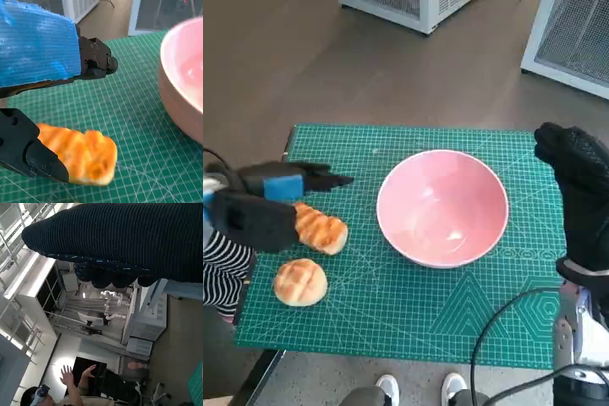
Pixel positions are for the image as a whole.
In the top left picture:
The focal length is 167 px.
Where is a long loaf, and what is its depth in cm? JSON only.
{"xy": [81, 154], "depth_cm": 17.9}
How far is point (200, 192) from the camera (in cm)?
18.2
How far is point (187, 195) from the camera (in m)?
0.181
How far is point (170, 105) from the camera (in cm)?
18.4
